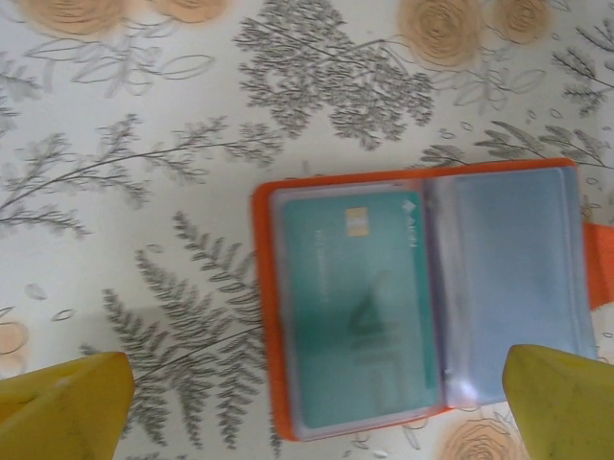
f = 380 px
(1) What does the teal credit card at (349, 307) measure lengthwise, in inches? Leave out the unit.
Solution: 3.5
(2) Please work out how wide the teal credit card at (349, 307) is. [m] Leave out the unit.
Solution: 0.058
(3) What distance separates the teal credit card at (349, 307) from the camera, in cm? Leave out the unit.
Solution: 14.1
